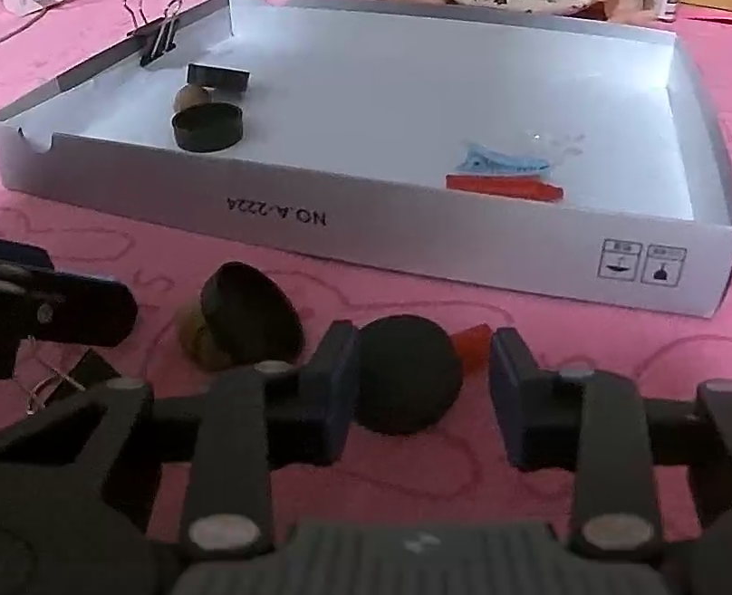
Input: Could you estimate how far pixel (13, 108) is from the camera? Tell me briefly.
Output: 27 centimetres, roughly.
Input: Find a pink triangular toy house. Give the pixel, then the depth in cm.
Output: There isn't a pink triangular toy house in this view.
Input: How far back is pixel (162, 339) relative to pixel (91, 456), as seen by the camera? Answer in a sentence.
Output: I'd say 13 centimetres.
